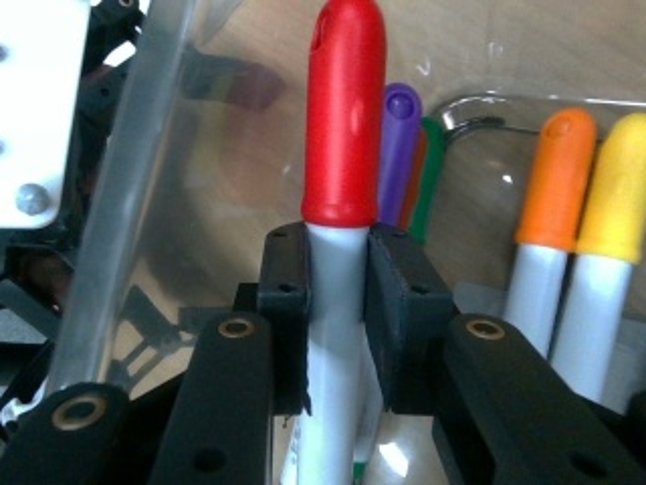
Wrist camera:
the red pen at [344, 132] depth (from camera) ... 91 mm.
the surface at [398, 429] depth from viewpoint ... 171 mm.
the surface at [342, 134] camera range ... 91 mm.
line length the surface at [435, 41] to the red pen at [344, 132] ... 118 mm.
depth to the surface at [253, 386] ... 60 mm.
viewer distance to the surface at [507, 100] ... 173 mm.
the surface at [435, 41] camera depth ... 184 mm.
depth to the surface at [511, 294] ... 154 mm.
